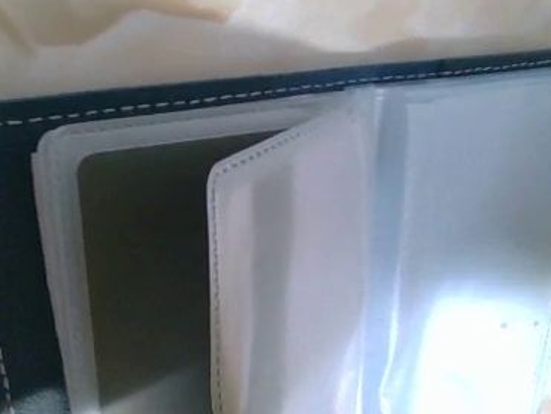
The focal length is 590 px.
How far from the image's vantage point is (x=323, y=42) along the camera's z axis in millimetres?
120

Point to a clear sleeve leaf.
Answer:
(282, 292)

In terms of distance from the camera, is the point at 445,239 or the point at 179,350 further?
the point at 445,239

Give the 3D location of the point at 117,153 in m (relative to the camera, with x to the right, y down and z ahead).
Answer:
(-0.026, -0.009, 0.096)

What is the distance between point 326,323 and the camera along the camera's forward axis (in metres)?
0.121

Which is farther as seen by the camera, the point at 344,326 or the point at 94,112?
the point at 344,326

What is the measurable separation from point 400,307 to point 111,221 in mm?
70

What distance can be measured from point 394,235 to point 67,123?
0.070 m

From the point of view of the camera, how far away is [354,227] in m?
0.121

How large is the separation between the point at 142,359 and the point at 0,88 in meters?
0.053

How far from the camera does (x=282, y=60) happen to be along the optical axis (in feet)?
0.380

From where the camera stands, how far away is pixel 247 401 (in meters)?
0.103

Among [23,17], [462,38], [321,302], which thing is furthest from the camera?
[462,38]

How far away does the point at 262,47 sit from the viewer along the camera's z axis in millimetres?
113

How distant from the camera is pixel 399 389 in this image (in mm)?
143

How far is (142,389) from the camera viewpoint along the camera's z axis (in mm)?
107

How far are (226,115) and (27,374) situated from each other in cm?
5.8

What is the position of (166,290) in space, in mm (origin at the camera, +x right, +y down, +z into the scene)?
(-20, 15, 104)
